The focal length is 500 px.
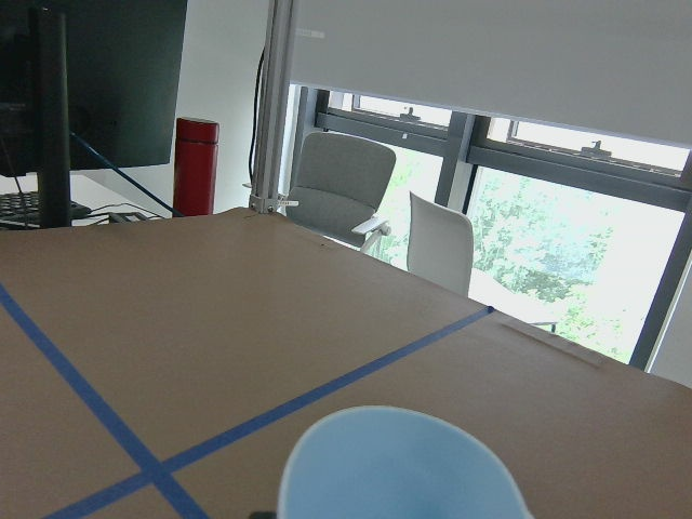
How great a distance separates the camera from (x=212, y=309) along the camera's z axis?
0.440 m

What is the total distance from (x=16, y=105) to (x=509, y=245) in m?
1.757

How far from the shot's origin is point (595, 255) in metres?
1.794

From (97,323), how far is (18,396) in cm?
9.6

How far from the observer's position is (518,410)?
1.218ft

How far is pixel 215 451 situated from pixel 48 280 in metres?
0.263

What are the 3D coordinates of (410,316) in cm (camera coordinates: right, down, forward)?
(6.3, 5.8, 49.3)

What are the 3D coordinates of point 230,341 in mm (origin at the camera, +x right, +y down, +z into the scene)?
(-92, 67, 397)

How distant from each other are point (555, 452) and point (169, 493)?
0.243 metres

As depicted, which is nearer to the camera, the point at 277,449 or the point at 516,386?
the point at 277,449

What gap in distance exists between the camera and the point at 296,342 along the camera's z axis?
41.2cm

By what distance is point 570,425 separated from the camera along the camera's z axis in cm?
36.5

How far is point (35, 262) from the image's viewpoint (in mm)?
472

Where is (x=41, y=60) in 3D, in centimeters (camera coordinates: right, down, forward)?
(-36.9, -23.9, 60.1)

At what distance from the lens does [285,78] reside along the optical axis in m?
0.760

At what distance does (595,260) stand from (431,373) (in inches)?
63.98

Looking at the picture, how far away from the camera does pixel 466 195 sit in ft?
6.785

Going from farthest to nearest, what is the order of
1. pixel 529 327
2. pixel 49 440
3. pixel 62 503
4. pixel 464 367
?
pixel 529 327 > pixel 464 367 > pixel 49 440 > pixel 62 503

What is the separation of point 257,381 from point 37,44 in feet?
1.701

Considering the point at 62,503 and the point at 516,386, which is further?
the point at 516,386

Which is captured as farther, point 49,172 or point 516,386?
point 49,172

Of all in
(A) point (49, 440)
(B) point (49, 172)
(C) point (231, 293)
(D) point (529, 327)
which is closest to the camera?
(A) point (49, 440)

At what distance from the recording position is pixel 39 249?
50.1 cm
